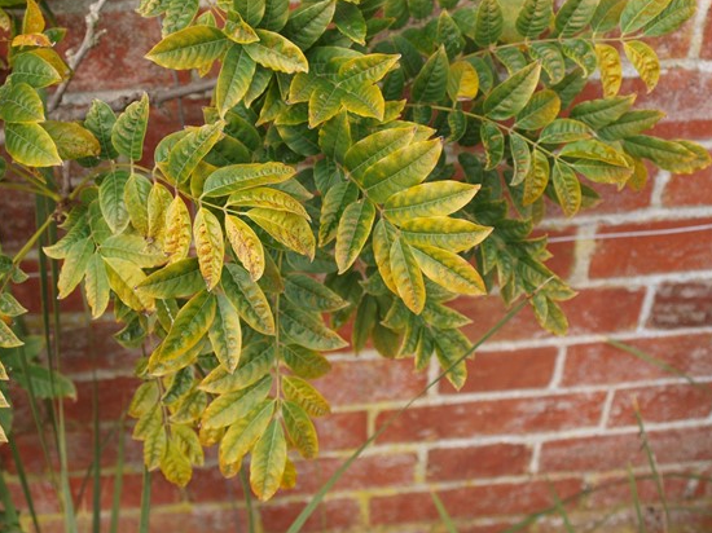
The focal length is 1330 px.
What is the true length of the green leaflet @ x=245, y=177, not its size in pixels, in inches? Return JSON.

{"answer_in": 2.7}

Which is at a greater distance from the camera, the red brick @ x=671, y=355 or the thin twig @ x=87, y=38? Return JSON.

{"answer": "red brick"}

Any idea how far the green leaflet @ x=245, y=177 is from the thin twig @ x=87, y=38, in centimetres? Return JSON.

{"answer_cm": 23.5}

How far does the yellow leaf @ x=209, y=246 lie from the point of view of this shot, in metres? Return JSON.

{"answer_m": 0.961}

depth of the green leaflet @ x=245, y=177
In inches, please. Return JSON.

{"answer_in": 38.2}

